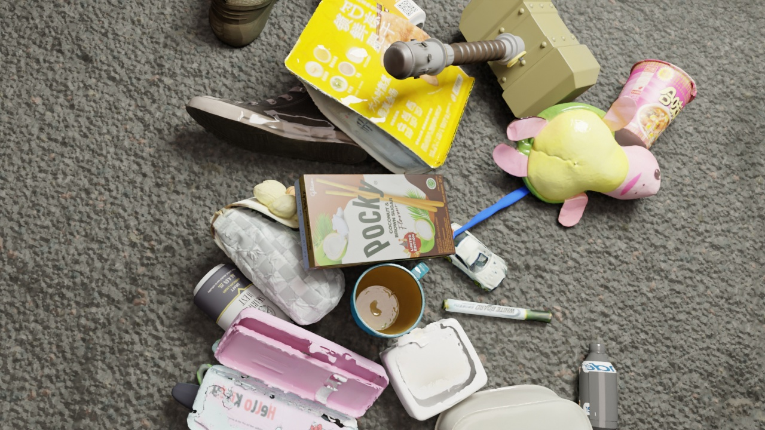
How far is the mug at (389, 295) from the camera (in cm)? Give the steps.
Opposite edges: (350, 301), (425, 301)
True span ≈ 9.2 cm
Apparent span = 425 − 350 = 75 px
Focal length ≈ 550 px
Depth = focal length × true span / apparent span = 550 × 9.2 / 75 = 67.5 cm
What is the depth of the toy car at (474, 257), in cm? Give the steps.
Opposite edges: (454, 238), (504, 278)
True span ≈ 8.5 cm
Apparent span = √((504 − 454)² + (278 − 238)²) = 64 px
Depth = focal length × true span / apparent span = 550 × 8.5 / 64 = 73.0 cm
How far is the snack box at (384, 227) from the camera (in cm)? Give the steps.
Opposite edges: (299, 223), (447, 208)
True span ≈ 17.5 cm
Apparent span = √((447 − 299)² + (223 − 208)²) = 149 px
Depth = focal length × true span / apparent span = 550 × 17.5 / 149 = 64.6 cm
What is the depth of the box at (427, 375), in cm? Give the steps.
Opposite edges: (394, 390), (474, 347)
True span ≈ 11.1 cm
Apparent span = √((474 − 394)² + (390 − 347)²) = 91 px
Depth = focal length × true span / apparent span = 550 × 11.1 / 91 = 67.1 cm
